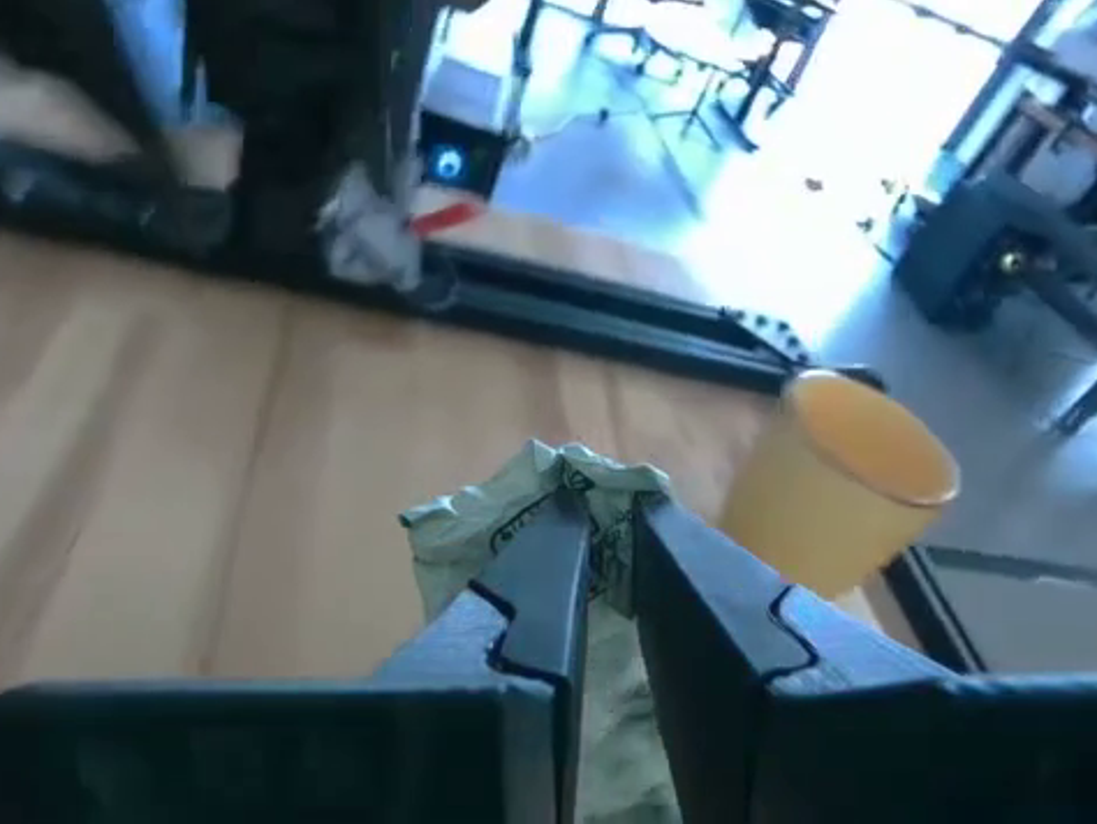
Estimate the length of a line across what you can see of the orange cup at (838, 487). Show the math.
True size ≈ 7.7 cm
Opposite edges: (763, 432), (911, 540)
Size in pixels = √((911 - 763)² + (540 - 432)²) = 183 px
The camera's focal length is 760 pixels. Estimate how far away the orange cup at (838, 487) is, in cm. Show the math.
Distance from the camera = focal length · true size / size in pixels = 760 · 7.7 / 183 = 32.0 cm
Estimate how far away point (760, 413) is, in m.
0.52
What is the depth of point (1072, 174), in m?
3.24
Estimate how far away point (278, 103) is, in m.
0.37
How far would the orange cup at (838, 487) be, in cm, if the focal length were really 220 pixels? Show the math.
Distance from the camera = focal length · true size / size in pixels = 220 · 7.7 / 183 = 9.3 cm
